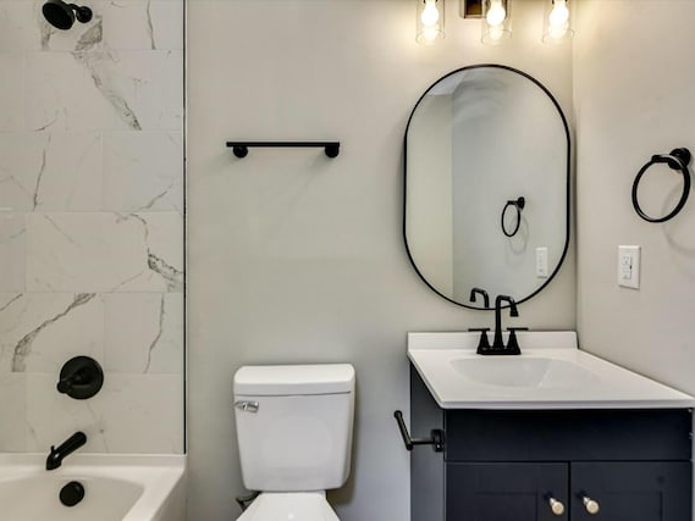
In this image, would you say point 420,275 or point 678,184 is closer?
point 678,184

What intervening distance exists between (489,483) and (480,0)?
1.57m

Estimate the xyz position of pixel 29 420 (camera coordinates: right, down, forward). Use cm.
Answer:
(-115, 58, 153)

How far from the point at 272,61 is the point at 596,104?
1136 millimetres

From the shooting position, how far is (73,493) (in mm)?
1445

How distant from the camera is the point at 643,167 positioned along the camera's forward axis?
1176mm

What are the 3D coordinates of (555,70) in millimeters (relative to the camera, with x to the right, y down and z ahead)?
(768, -706, 1614)

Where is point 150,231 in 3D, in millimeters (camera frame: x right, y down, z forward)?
(-714, -106, 1543)

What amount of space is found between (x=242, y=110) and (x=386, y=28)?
608 millimetres

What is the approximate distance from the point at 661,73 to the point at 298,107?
110 centimetres

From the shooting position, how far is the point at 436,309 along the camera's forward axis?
1608 millimetres

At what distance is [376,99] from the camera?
159 cm

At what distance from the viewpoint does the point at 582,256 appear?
1579 mm

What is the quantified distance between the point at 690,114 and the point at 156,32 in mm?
1666

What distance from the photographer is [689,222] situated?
3.56 feet

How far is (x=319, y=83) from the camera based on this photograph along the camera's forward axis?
158cm

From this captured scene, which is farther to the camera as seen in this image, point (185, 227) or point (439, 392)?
point (185, 227)

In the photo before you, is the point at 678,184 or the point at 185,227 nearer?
the point at 678,184

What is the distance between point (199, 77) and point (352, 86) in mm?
561

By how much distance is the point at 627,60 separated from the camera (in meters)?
1.30

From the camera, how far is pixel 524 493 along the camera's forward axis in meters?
1.05
